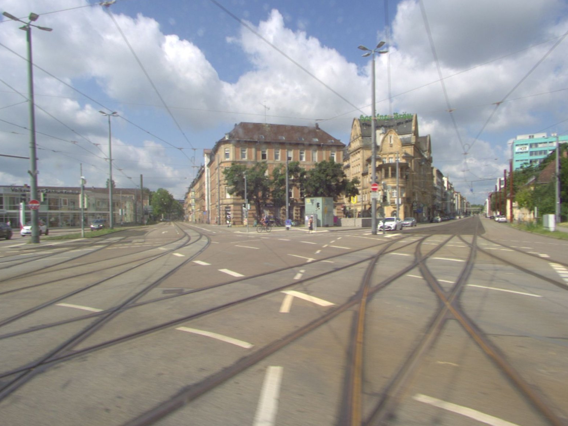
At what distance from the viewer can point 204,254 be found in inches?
582

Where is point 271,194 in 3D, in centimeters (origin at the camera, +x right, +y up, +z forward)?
(-250, 349, 6957)

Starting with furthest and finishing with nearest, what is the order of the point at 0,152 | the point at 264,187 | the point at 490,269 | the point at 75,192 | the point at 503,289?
the point at 75,192 → the point at 264,187 → the point at 0,152 → the point at 490,269 → the point at 503,289

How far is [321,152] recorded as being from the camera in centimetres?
7288

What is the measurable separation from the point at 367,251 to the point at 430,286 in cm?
788

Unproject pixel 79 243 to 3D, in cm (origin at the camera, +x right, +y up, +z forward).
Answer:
(-1292, -183, 2250)

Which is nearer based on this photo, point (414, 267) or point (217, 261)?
point (414, 267)

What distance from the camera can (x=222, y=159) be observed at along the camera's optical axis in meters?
68.4

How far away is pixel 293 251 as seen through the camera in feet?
50.3

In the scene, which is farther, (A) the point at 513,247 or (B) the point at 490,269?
(A) the point at 513,247

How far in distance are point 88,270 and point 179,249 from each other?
21.9 feet

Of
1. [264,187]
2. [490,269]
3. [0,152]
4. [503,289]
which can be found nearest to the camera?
[503,289]

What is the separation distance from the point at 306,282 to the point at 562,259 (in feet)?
31.3

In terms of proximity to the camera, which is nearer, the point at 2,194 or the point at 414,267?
the point at 414,267

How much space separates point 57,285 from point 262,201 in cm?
6116

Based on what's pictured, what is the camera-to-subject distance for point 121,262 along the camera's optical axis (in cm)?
1239

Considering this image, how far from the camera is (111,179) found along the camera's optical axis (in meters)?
44.8

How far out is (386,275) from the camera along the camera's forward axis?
911cm

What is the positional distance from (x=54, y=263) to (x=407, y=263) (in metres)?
11.9

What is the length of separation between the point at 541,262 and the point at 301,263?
7452 millimetres

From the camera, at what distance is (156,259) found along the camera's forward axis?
1307 cm

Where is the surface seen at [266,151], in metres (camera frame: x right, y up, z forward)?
(-3.34, 11.53, 69.61)

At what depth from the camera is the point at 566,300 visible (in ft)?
20.4
